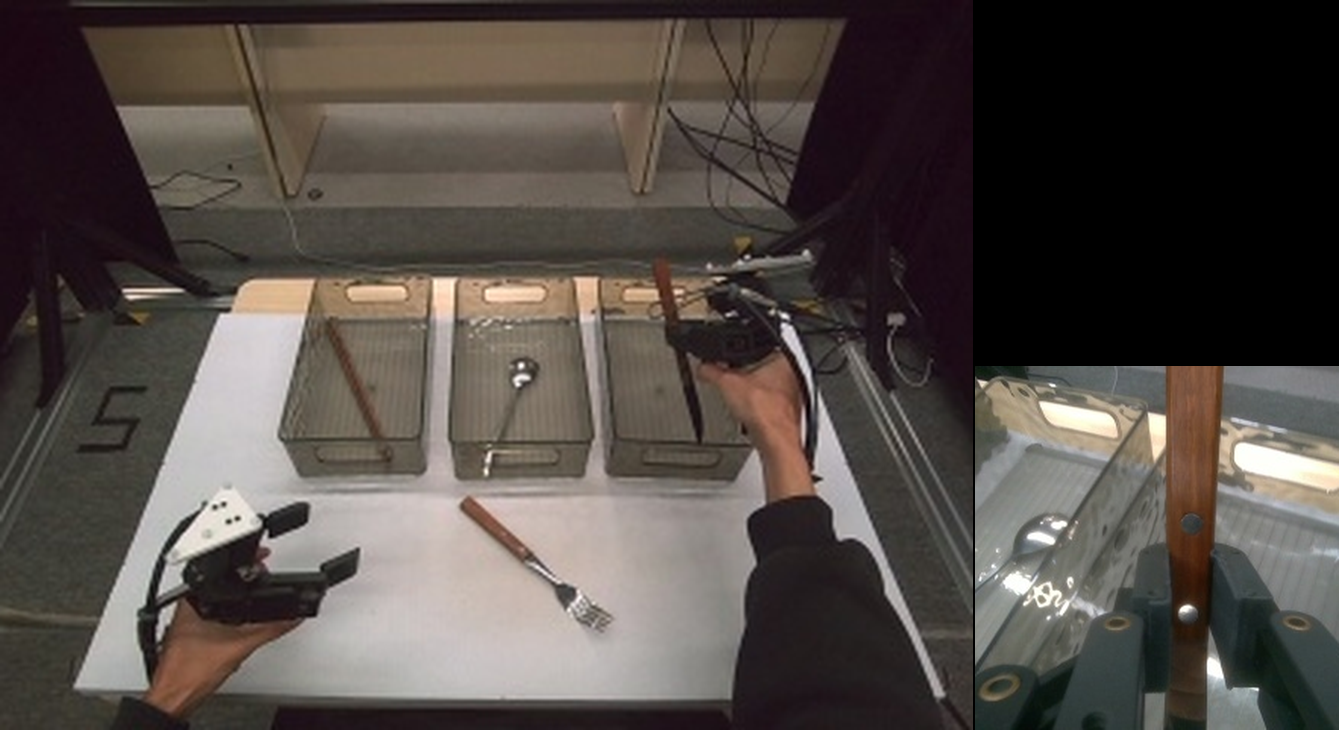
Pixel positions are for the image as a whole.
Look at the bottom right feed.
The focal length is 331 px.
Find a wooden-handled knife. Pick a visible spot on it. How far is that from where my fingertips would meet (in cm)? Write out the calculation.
Where the fingertips would meet: pixel (1185, 567), depth ≈ 11.2 cm
Wooden-handled knife: pixel (1190, 480), depth ≈ 8.1 cm
Ahead = object depth − fingertip depth = 8.1 − 11.2 = -3.1 cm
Right of the fingertips ≈ -0.1 cm
Down from the fingertips ≈ -2.3 cm
Distance = √(ahead² + right² + down²) = √((-3.1)² + (-0.1)² + (-2.3)²) = 3.9 cm
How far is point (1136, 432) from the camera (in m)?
0.242
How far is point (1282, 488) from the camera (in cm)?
26.6
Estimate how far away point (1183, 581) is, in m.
0.085
